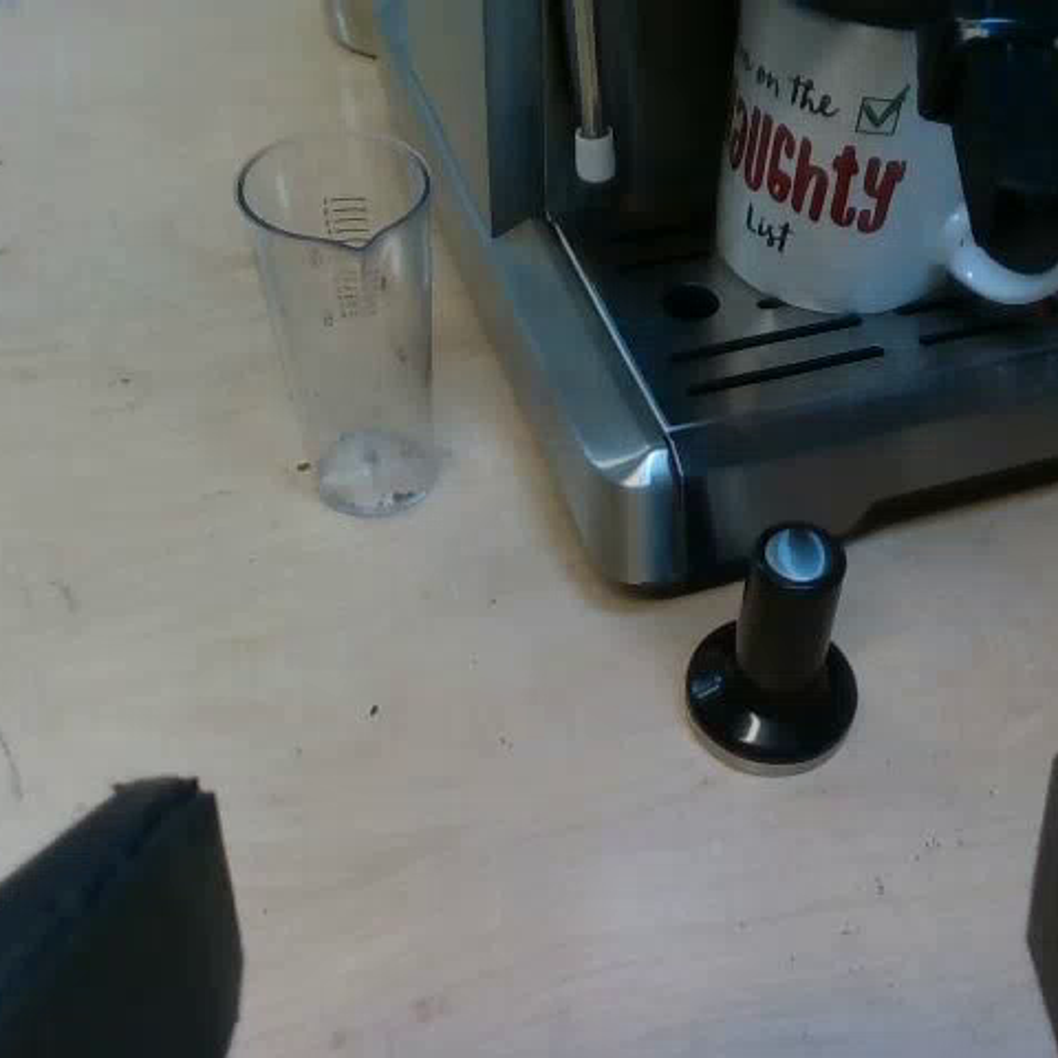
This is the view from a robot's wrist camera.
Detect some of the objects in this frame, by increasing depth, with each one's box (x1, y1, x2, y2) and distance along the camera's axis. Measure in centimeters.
1. black coffee tamper: [685, 525, 857, 776], 37.1 cm
2. clear measuring cup: [236, 130, 436, 516], 39.8 cm

